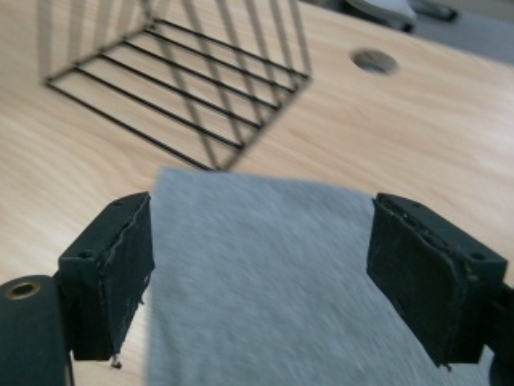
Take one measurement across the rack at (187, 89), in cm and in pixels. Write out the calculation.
Real size ≈ 24.6 cm
Edge pixels: (44, 85), (309, 85)
Size in the image = 309 - 44 = 265 px
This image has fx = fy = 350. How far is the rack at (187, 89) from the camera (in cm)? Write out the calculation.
Depth = focal length * real size / size in the image = 350 * 24.6 / 265 = 32.5 cm
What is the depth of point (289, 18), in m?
0.422
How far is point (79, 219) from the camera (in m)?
0.227
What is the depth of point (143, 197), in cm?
9.4
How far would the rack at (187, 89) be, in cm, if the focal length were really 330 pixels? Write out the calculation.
Depth = focal length * real size / size in the image = 330 * 24.6 / 265 = 30.6 cm
